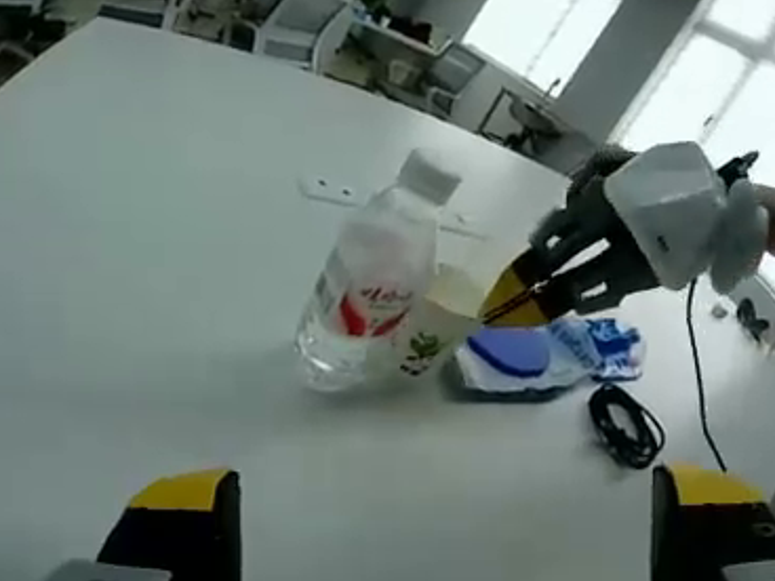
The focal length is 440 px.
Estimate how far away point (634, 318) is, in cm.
76.0
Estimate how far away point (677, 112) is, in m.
2.48
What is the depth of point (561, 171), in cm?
168.7
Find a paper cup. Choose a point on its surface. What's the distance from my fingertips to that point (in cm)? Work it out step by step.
Where the fingertips would meet: at (436, 449), depth ~ 12.4 cm
Paper cup: at (441, 321), depth ~ 30.5 cm
Ahead = object depth - fingertip depth = 30.5 - 12.4 = 18.1 cm
Right of the fingertips ~ 0.0 cm
Down from the fingertips ~ -2.2 cm
Straight-line distance = sqrt(ahead**2 + right**2 + down**2) = sqrt(18.1**2 + 0.0**2 + (-2.2)**2) = 18.2 cm
